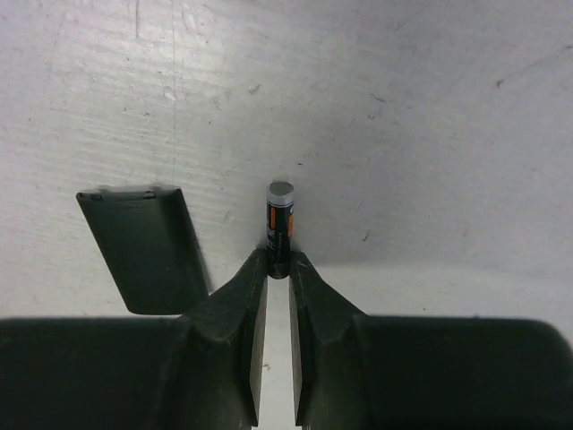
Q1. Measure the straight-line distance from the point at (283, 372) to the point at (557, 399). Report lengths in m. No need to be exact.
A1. 0.20 metres

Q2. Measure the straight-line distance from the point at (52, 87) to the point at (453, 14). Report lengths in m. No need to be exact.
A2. 0.12 metres

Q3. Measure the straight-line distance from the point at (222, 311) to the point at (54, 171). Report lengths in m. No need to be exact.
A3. 0.09 metres

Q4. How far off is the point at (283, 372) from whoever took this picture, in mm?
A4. 212 millimetres

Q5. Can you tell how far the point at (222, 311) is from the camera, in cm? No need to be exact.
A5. 8 centimetres

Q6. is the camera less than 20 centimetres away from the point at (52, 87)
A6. yes

